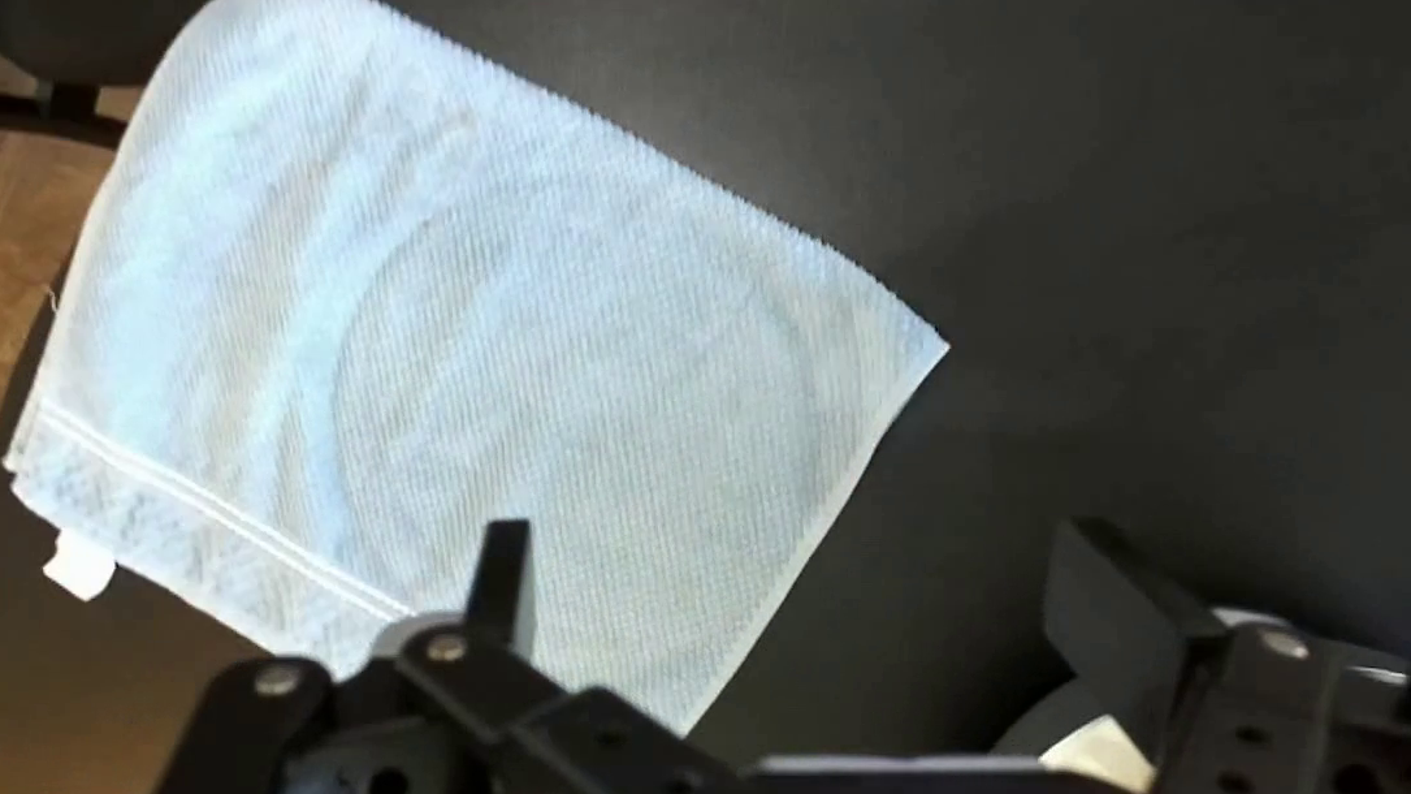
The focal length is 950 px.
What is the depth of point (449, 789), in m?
0.117
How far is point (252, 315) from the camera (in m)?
0.511
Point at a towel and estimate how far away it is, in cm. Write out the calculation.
Location: (435, 322)
Edge pixels: (99, 193), (789, 585)
Span in pixels = √((789 − 99)² + (585 − 193)²) = 794 px
Real span ≈ 42.0 cm
Depth = focal length × real span ÷ span in pixels = 950 × 42.0 ÷ 794 = 50.3 cm
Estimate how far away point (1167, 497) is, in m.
0.431
